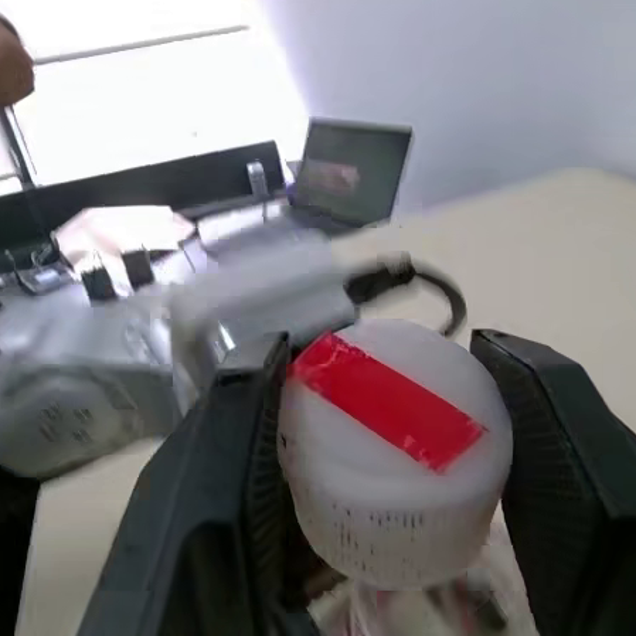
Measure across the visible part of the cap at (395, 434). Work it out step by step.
Actual size: about 4.1 cm
Opposite edges: (395, 320), (395, 589)
Size in the image = 589 - 320 = 269 px
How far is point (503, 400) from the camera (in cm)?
8.4
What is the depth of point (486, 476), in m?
0.07
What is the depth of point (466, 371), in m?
0.09
